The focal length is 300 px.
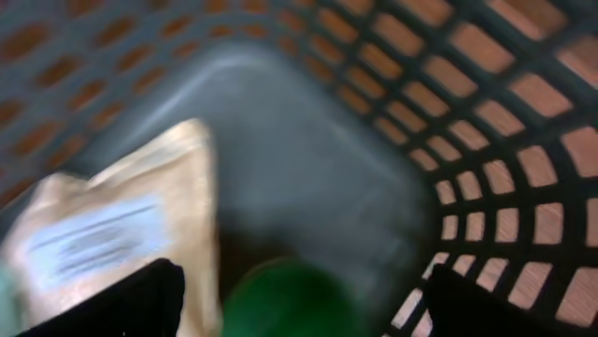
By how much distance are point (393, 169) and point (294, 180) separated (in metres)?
0.079

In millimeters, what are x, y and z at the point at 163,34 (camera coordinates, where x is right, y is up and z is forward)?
(-81, 79, 177)

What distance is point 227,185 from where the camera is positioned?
22.6 cm

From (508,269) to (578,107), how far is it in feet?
0.304

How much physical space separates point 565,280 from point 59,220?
0.264 metres

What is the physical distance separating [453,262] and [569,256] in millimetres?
76

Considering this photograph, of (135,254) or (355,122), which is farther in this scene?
(355,122)

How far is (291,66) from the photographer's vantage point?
0.242m

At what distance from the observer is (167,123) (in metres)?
0.224

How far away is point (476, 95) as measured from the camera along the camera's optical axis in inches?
6.07

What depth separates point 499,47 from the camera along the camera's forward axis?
5.12 inches

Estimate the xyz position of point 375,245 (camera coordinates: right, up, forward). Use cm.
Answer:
(5.6, -5.7, 22.8)

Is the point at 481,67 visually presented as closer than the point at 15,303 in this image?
Yes

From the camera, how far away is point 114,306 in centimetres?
6.5

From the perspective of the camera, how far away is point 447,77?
0.518 ft

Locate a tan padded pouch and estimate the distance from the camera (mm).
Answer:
(177, 178), 186 mm

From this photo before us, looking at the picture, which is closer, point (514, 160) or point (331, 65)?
point (514, 160)

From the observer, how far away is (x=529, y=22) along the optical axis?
33.9 centimetres
